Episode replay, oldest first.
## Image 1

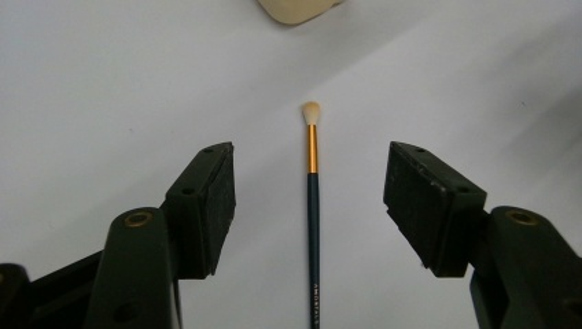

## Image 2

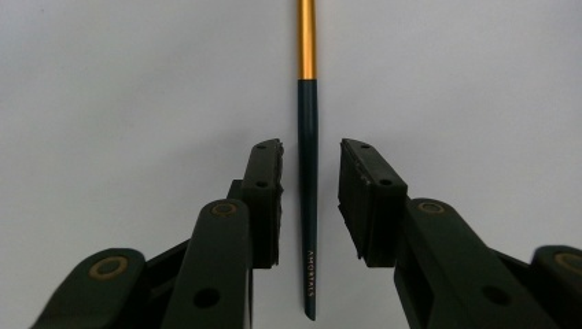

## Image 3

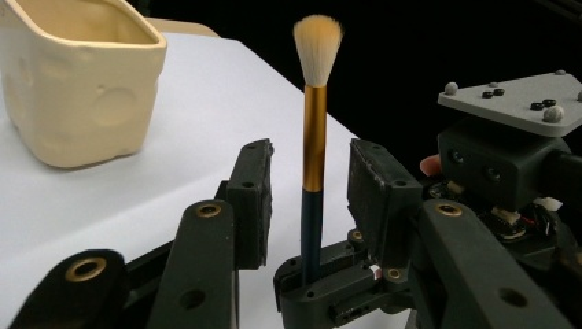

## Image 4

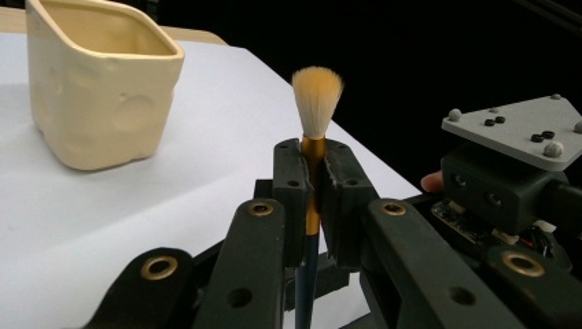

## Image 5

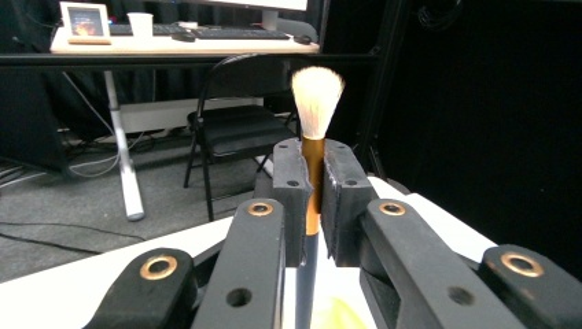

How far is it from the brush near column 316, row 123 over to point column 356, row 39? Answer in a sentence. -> The segment joining the brush near column 316, row 123 and point column 356, row 39 has a length of 123.5 cm.
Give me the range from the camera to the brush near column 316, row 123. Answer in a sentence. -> In this image, the depth of the brush near column 316, row 123 is roughly 9.6 cm.
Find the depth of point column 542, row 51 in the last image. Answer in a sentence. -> By my estimate, point column 542, row 51 in the last image is 82.3 cm from the camera.
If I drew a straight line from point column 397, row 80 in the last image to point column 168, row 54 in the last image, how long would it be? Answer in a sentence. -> Between point column 397, row 80 in the last image and point column 168, row 54 in the last image, the distance is 91.7 cm.
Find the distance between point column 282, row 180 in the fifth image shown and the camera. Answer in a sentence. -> Point column 282, row 180 in the fifth image shown sits 8.6 cm from the camera.
